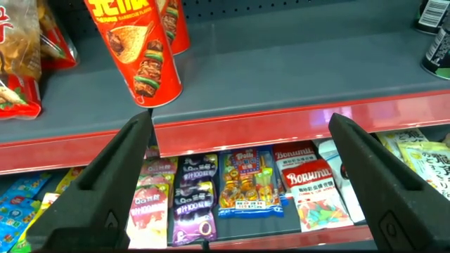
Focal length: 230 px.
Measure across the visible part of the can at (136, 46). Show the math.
Actual size: about 5.9 cm
Opposite edges: (113, 58), (164, 32)
Apparent size = sqrt((164 - 113)^2 + (58 - 32)^2) = 57 px
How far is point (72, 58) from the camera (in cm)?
37.5
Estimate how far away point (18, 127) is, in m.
0.273
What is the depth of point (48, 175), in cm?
71.3
